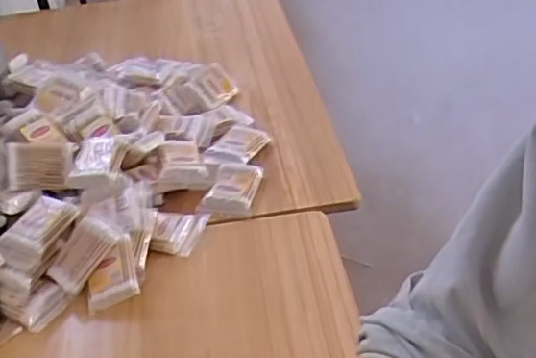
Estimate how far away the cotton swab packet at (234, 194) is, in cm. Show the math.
Endpoints: (197, 211), (262, 170)
Real size ~ 9.3 cm
Size in pixels = sqrt((262 - 197)**2 + (211 - 170)**2) = 77 px
Focal length ~ 580 px
Depth = focal length * real size / size in pixels = 580 * 9.3 / 77 = 70.1 cm
